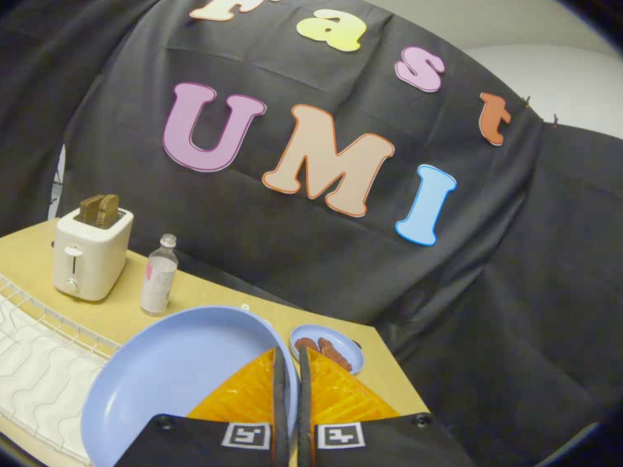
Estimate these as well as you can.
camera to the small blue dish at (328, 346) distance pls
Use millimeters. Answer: 593 millimetres
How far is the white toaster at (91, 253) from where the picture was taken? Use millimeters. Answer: 368 millimetres
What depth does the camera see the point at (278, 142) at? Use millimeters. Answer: 762 millimetres
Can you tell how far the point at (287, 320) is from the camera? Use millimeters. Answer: 667 millimetres
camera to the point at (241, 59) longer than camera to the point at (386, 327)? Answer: No
